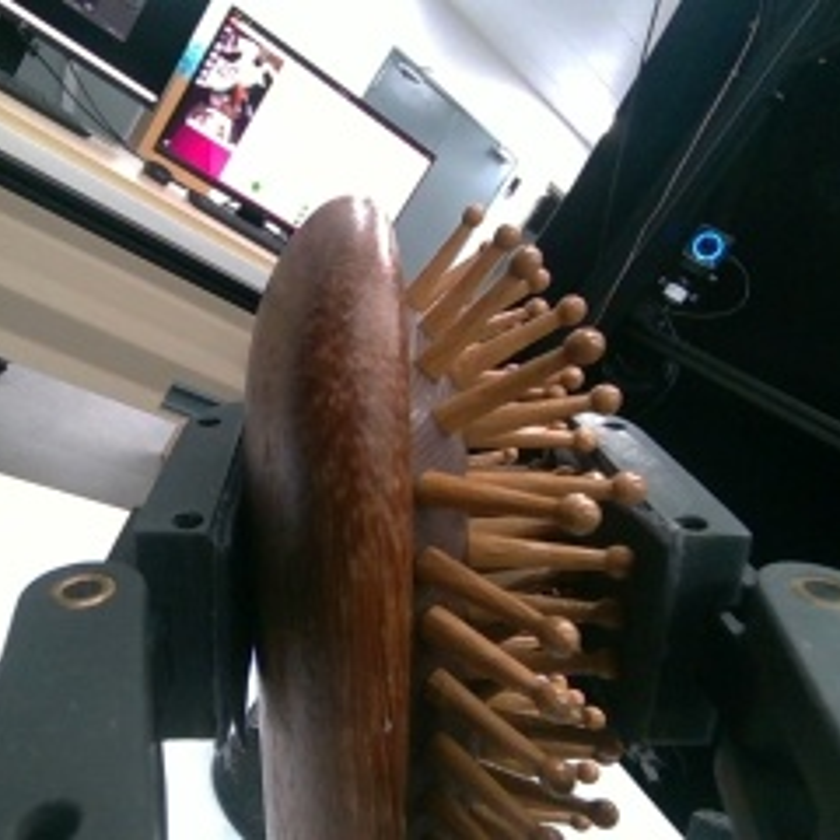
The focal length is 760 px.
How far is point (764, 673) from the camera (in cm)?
6.9
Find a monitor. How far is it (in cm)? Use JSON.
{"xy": [267, 134], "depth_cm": 178.4}
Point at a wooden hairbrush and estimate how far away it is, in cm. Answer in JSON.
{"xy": [435, 561], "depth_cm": 8.4}
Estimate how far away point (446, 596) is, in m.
0.085
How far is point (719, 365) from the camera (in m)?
1.394
